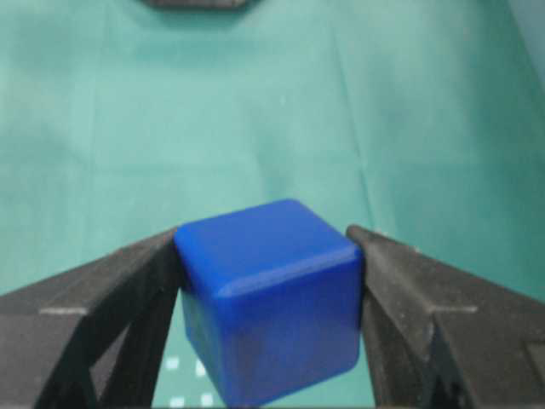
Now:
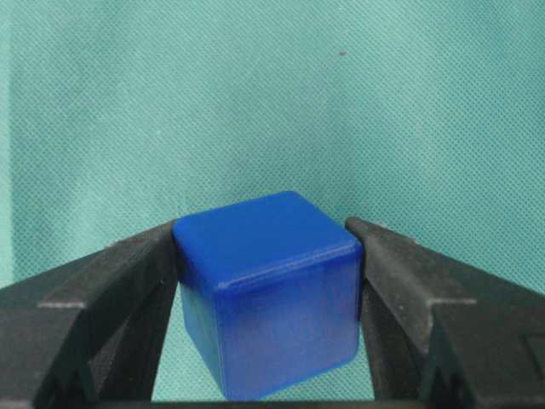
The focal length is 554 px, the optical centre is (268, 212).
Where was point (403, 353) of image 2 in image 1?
on the gripper
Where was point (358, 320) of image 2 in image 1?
moved
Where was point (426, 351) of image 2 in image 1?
on the gripper
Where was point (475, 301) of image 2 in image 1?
on the gripper
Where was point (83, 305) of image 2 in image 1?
on the gripper
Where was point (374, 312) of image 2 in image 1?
on the gripper
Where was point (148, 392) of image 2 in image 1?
on the gripper
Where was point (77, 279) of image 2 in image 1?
on the gripper
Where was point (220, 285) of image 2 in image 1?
moved
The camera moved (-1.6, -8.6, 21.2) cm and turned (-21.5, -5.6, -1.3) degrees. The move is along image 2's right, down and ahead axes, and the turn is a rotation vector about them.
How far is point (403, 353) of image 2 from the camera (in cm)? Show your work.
Match in image 1: it moves with the camera, so can't triangulate
Depth ~ 12.0 cm
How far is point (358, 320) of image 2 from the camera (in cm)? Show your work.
Match in image 1: it moved, so can't triangulate
Depth ~ 13.9 cm
